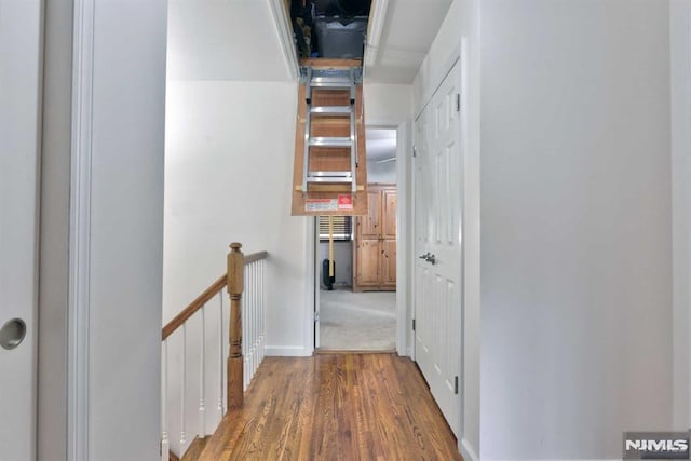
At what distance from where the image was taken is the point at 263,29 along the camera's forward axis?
215 cm

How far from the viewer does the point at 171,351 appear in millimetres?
2824

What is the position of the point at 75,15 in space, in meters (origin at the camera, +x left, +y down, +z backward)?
(0.51, -0.41, -0.64)

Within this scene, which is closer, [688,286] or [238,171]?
[688,286]

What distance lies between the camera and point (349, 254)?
6836 mm

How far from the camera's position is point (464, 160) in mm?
1672

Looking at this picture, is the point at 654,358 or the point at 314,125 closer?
the point at 654,358

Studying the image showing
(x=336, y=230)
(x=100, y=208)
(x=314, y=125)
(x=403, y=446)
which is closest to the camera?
(x=100, y=208)

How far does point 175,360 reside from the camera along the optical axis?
2807mm

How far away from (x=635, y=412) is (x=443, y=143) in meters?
1.62

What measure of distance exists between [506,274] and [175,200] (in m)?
2.67

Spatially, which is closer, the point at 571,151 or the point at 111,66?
the point at 111,66

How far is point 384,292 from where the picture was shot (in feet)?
20.8

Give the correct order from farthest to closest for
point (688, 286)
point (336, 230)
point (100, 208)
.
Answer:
point (336, 230) → point (688, 286) → point (100, 208)

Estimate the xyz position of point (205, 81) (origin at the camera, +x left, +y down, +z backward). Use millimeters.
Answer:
(1216, -1296, -2910)

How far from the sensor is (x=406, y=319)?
9.62 feet

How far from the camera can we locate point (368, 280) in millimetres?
6371

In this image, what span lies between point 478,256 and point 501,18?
1.06 metres

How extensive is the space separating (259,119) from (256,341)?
1.88 metres

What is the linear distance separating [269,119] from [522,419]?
8.97 feet

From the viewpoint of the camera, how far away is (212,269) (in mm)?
2904

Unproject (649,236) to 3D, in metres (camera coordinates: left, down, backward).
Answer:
(-1.35, 0.03, -1.49)

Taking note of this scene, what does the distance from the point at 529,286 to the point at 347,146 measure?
5.38 ft
